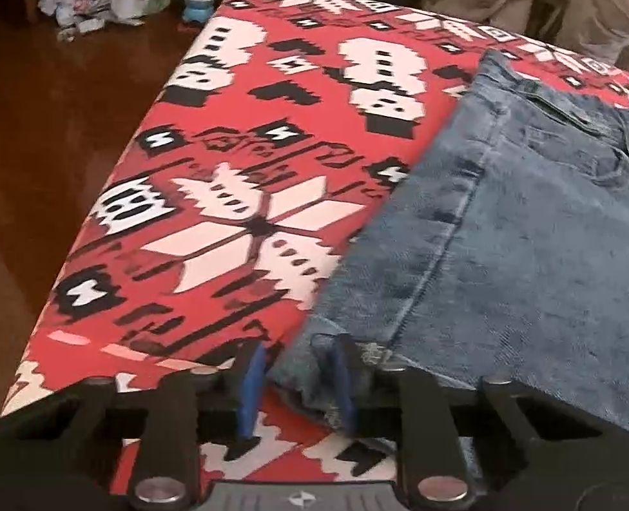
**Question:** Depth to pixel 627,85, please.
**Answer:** It's roughly 433 mm from the lens.

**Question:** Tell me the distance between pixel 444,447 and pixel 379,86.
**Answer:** That's roughly 292 mm.

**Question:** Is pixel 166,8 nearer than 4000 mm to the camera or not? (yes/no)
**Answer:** Yes.

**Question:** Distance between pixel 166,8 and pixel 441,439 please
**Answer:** It's about 1832 mm.

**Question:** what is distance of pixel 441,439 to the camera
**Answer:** Its depth is about 75 mm.

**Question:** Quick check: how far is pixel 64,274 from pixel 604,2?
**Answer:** Looks like 1128 mm.

